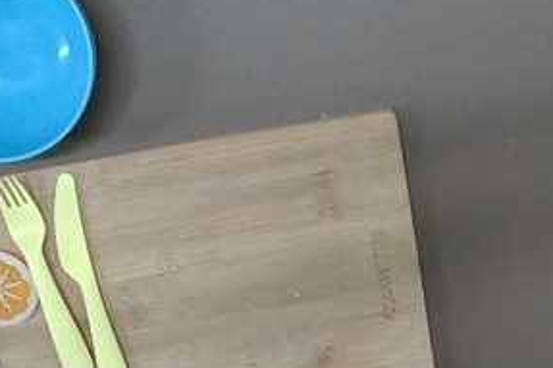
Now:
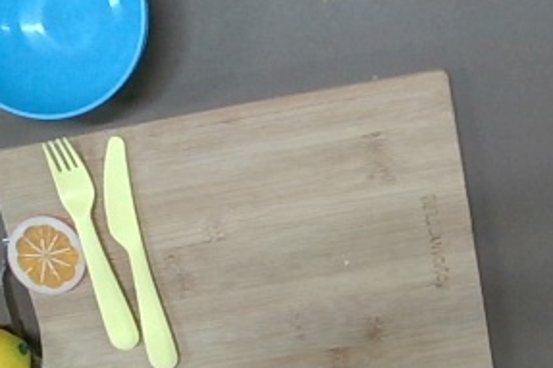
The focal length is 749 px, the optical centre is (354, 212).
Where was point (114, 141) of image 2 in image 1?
[64, 178]
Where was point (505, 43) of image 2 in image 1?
[453, 83]
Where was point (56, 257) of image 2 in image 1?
[8, 290]
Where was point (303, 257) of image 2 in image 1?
[254, 289]
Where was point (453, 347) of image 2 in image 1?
out of view
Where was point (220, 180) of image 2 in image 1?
[171, 216]
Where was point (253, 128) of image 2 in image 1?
[203, 165]
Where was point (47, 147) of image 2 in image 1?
out of view
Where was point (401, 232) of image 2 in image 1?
[350, 265]
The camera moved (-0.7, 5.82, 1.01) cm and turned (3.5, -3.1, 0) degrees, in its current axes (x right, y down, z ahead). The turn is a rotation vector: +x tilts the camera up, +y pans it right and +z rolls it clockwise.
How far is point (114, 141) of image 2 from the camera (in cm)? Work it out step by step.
Same point in image 1: (64, 178)
Lens distortion: small
With the camera's turn undone = (64, 178) rotated by (-3.5, 3.1, 0) degrees = (110, 224)
Parallax in y = 224 - 141 = 83 px
Pixels from centre = 224 - 212 = 12 px
Depth = (focal length * move down - pixels from centre * move ahead) / parallax = (749 * 5.82 - 12 * 1.01) / 83 = (4359.18 - 12.12) / 83 = 4347.06 / 83 = 52.4 cm
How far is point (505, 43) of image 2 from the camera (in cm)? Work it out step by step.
Same point in image 1: (453, 83)
Lens distortion: small
With the camera's turn undone = (453, 83) rotated by (-3.5, 3.1, 0) degrees = (494, 129)
Parallax in y = 129 - 43 = 86 px
Pixels from centre = 129 - 212 = -83 px
Depth = (focal length * move down - pixels from centre * move ahead) / parallax = (749 * 5.82 - (-83) * 1.01) / 86 = (4359.18 - (-83.83)) / 86 = 4443.01 / 86 = 51.7 cm
